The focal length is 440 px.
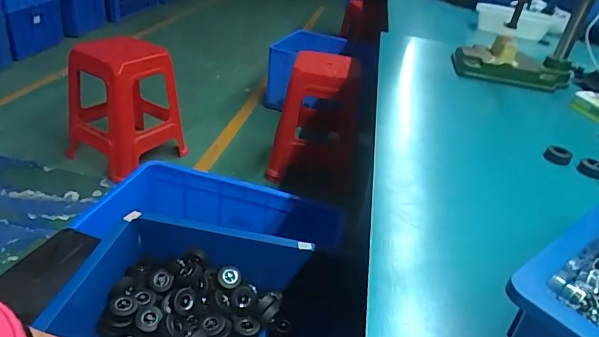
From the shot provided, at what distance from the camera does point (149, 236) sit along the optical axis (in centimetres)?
67.8

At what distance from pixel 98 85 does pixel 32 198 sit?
0.628 metres

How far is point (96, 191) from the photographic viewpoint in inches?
69.43

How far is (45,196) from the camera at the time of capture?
1.746 m

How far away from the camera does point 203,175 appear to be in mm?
1241

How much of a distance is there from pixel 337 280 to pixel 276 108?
212.4cm

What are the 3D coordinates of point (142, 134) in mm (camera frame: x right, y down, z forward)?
(-742, -158, 2065)

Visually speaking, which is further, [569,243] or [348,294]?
[348,294]

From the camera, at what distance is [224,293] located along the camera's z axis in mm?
657

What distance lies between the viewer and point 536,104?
3.553 feet

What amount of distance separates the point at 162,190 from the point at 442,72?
862 mm

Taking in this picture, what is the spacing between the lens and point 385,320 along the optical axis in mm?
371

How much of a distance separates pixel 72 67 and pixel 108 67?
0.360m

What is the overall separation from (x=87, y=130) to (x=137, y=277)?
149.6 cm

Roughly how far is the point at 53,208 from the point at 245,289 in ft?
4.474

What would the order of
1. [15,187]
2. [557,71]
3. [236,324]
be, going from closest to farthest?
[236,324] < [557,71] < [15,187]

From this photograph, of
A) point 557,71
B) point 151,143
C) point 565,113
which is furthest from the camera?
point 151,143

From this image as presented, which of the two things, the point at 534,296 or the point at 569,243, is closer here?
the point at 534,296

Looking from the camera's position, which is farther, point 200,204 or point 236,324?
point 200,204

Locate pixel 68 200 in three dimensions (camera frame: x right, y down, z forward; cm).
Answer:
(-91.0, 12.7, 172.7)

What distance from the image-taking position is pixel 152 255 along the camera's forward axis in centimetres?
68.5

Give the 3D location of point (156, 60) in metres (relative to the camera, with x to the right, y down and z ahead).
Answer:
(-0.633, -0.475, 1.935)

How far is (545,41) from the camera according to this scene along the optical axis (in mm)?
1727
